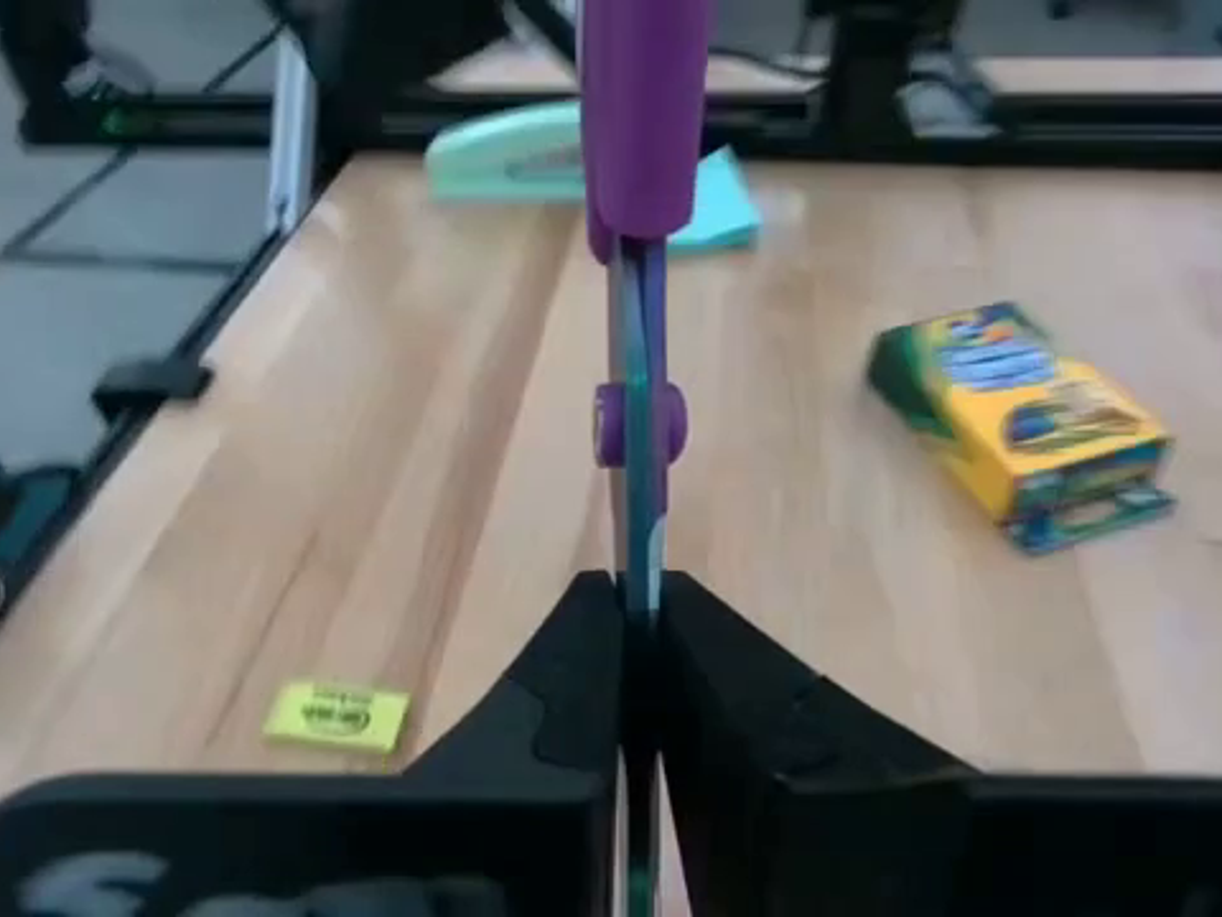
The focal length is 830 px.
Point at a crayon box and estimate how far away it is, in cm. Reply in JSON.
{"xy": [1039, 434], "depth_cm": 32.0}
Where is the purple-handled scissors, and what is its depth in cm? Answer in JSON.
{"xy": [642, 419], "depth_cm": 8.9}
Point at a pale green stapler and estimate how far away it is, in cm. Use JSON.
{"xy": [502, 156], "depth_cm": 52.3}
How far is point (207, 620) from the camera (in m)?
0.322
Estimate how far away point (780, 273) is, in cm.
45.9
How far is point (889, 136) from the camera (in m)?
0.527
